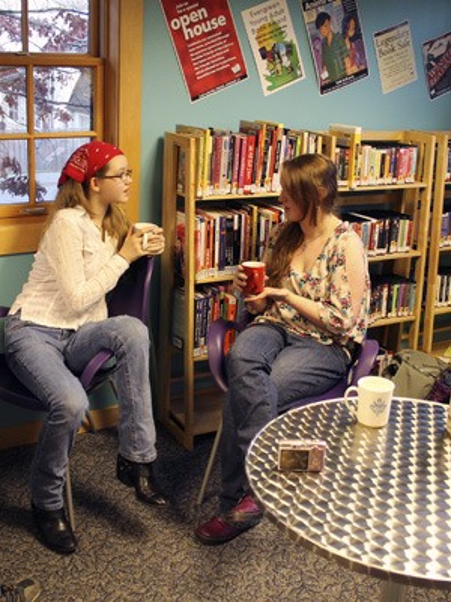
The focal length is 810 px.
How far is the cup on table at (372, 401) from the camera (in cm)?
202.5
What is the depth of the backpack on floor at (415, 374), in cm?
348.6
